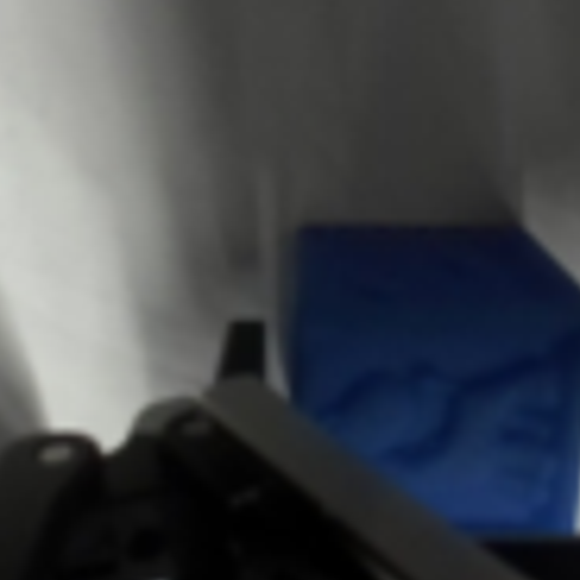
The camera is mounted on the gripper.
### The blue cube at pixel (444, 368) is how far from the camera? Use a full sentence.
The estimated depth of the blue cube at pixel (444, 368) from the camera is 5.6 inches.

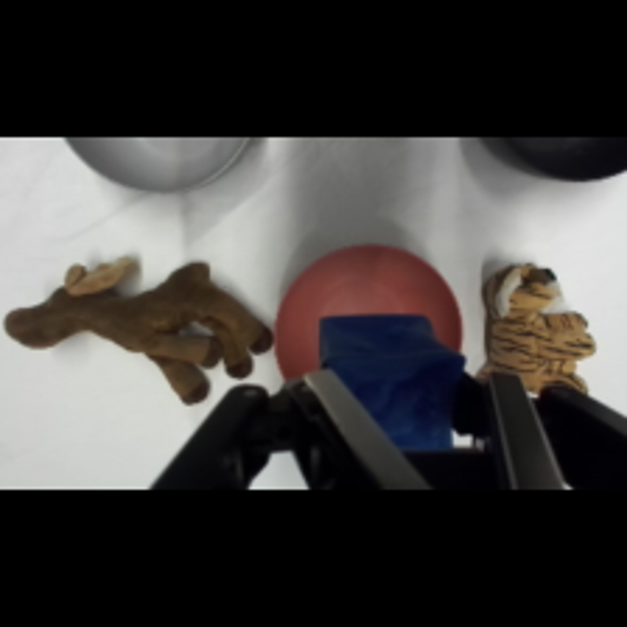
### The striped tiger toy at pixel (533, 331) is how far from the camera? Use a full sentence.
The estimated depth of the striped tiger toy at pixel (533, 331) from the camera is 12.7 inches.

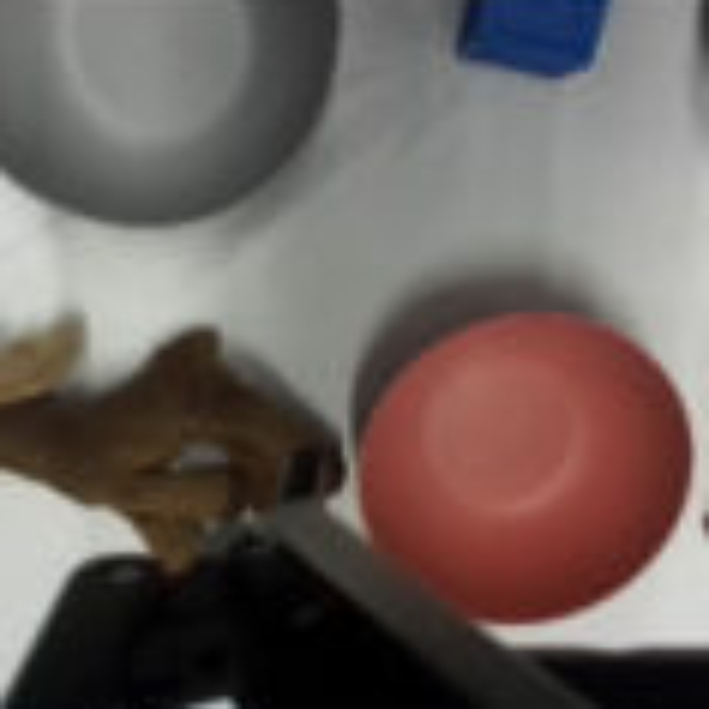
### The spot at (123, 327) is how far from the camera? Use a full sentence.
The estimated depth of the spot at (123, 327) from the camera is 15.9 inches.

